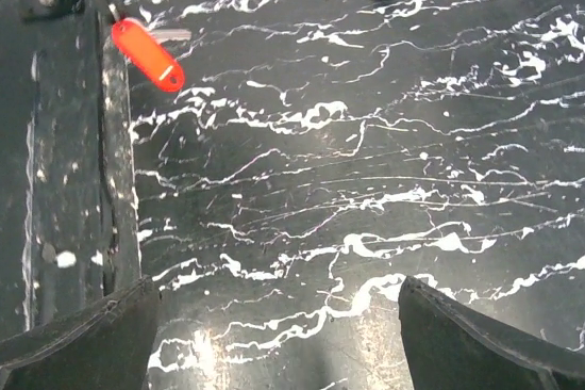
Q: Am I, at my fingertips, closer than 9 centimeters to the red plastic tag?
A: nope
